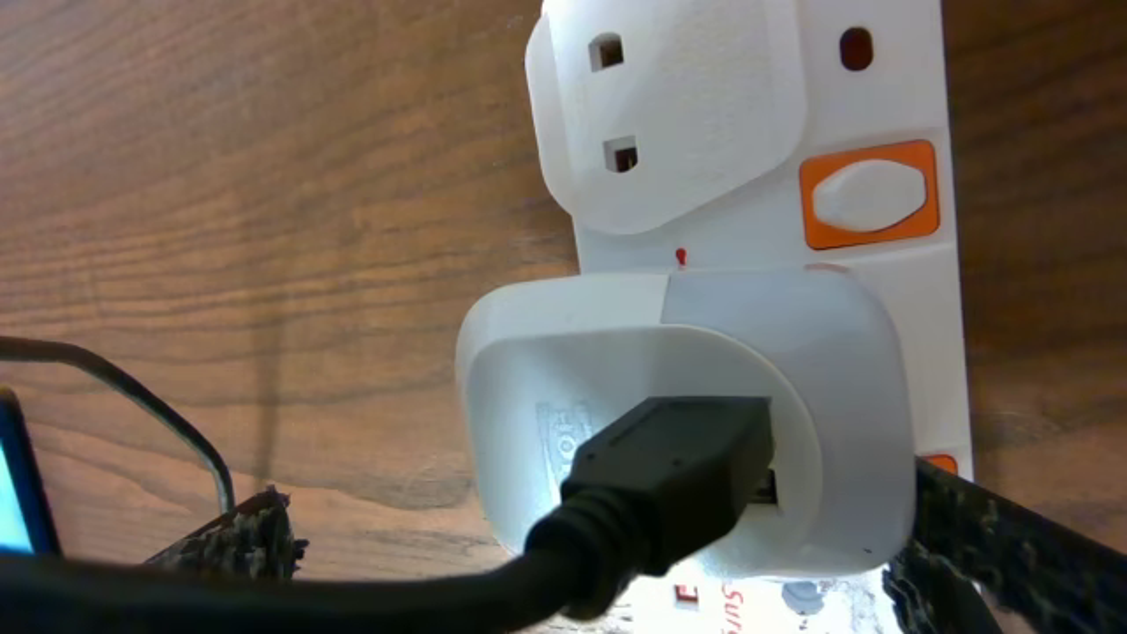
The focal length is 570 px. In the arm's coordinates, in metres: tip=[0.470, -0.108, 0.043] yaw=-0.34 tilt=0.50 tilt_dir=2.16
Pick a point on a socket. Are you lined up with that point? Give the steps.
Socket: at (758, 88)
Going straight down, the gripper lands at: (557, 524)
Offset right in the picture ≈ 0.026 m
Offset up in the picture ≈ 0.072 m
Picture right, in the arm's axes = (cos(yaw), sin(yaw)) = (cos(-0.34), sin(-0.34)) = (0.943, -0.333)
Picture up, in the arm's axes = (-sin(yaw), cos(yaw)) = (0.333, 0.943)
Move = offset right × picture right + offset up × picture up = 0.026 × (0.943, -0.333) + 0.072 × (0.333, 0.943) = (0.048, 0.059) m
Goal = tip + move = (0.470, -0.108) + (0.048, 0.059) = (0.518, -0.049) m
Length of the move = √(0.048² + 0.059²) = 0.076 m
Lined up (within 0.02 m)? 0.076 ≥ 0.02, so no
